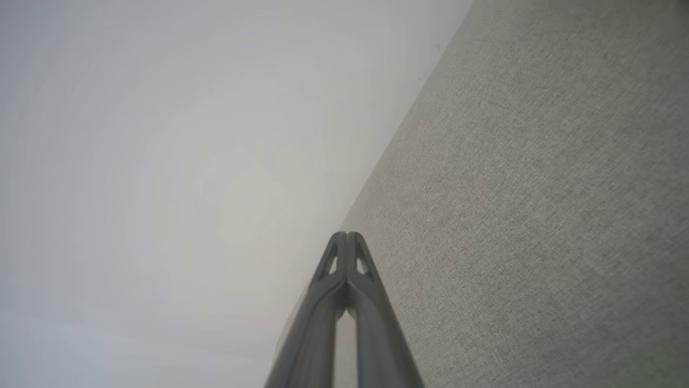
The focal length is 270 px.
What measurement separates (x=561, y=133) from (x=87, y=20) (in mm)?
593

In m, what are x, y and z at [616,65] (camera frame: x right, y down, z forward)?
(0.150, -0.071, 0.139)

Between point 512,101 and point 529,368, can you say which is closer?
point 529,368

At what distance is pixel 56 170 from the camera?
46.9cm

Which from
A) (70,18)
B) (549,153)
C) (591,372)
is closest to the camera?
(591,372)

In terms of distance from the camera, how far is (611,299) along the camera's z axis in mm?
112

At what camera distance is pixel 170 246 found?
592 mm

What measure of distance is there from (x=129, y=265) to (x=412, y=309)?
2.098ft

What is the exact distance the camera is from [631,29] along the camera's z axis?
0.138 metres

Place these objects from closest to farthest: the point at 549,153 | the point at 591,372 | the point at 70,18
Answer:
the point at 591,372 → the point at 549,153 → the point at 70,18

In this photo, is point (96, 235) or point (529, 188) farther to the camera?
point (96, 235)

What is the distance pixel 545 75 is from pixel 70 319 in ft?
3.216

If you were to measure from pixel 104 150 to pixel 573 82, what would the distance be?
2.113 feet

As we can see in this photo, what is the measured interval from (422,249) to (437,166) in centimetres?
8.0

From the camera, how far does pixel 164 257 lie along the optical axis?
602mm

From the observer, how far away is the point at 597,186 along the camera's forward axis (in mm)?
131

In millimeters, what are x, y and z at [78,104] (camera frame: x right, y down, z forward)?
(-437, -147, 420)

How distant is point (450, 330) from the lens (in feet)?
0.597

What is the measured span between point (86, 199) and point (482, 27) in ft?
2.321

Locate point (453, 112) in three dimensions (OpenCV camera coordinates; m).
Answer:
(0.110, -0.082, 0.268)

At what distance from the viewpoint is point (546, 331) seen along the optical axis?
13.1cm

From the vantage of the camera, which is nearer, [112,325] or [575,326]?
[575,326]

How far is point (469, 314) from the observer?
17.3 centimetres
